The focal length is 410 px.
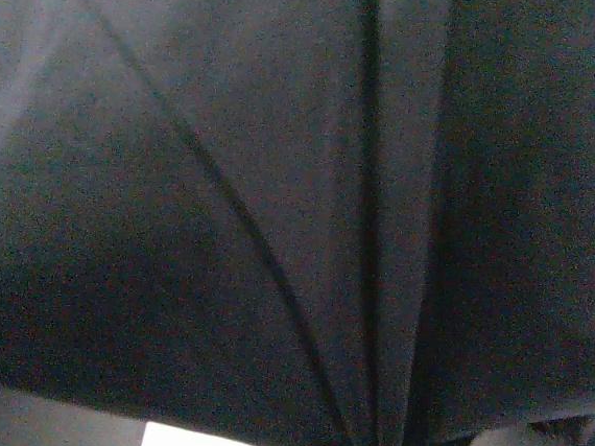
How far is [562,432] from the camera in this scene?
0.070m

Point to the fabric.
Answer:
[275,225]

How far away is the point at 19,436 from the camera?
69mm

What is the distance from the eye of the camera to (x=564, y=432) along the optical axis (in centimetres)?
7.0

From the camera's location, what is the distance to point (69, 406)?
0.267 ft

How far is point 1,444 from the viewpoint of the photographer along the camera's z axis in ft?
0.219
